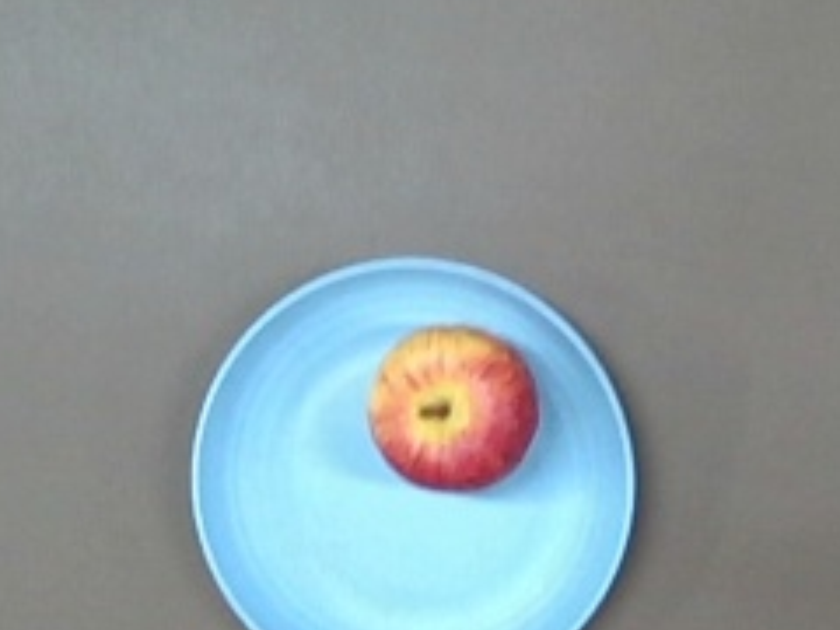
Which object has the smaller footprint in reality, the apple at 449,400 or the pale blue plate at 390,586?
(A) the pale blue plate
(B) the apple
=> (B)
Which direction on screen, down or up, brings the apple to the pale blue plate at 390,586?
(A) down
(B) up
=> (A)
